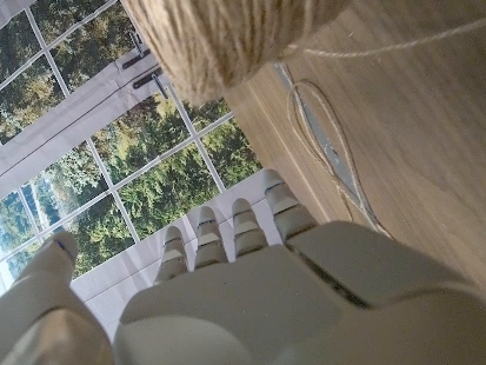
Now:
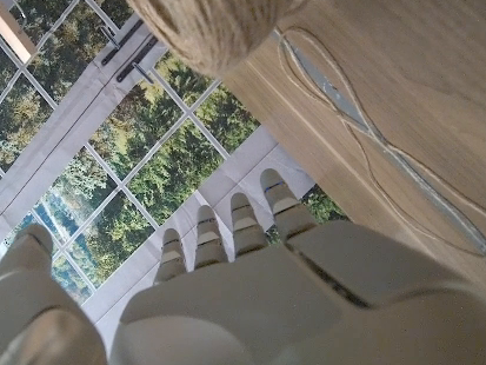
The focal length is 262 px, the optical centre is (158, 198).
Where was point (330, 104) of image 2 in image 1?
[328, 166]
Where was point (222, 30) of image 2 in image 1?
[194, 51]
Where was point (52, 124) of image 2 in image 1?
[60, 110]
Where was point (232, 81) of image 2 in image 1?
[243, 118]
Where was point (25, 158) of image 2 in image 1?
[25, 136]
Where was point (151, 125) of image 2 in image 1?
[155, 138]
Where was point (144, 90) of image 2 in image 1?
[157, 103]
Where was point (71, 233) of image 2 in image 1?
[51, 223]
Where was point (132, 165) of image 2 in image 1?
[128, 172]
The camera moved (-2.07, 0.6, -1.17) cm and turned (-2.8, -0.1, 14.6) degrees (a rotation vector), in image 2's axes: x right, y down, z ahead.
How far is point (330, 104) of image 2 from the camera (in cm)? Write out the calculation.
In image 1: (328, 166)
Lens distortion: small, but non-square pixels can throw off triangulation
Depth by eye ~ 26.5 cm
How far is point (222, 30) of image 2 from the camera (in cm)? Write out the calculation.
In image 1: (194, 51)
Lens distortion: small, but non-square pixels can throw off triangulation
Depth by eye ~ 8.3 cm
